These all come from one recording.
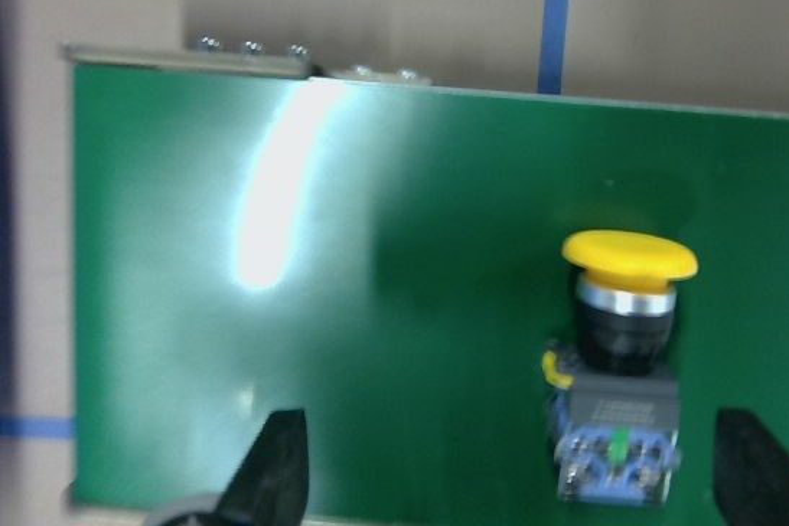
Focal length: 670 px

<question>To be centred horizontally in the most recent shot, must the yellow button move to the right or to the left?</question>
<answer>left</answer>
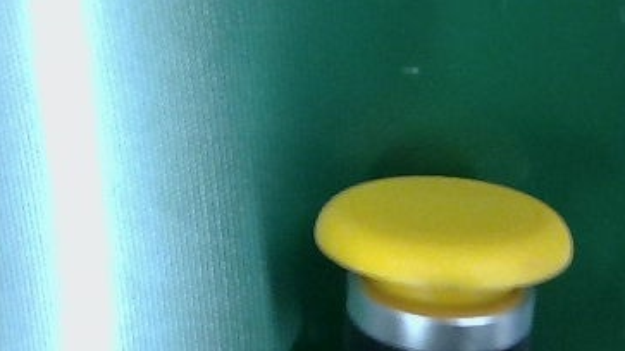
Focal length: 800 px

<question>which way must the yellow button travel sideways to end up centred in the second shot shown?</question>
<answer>left</answer>
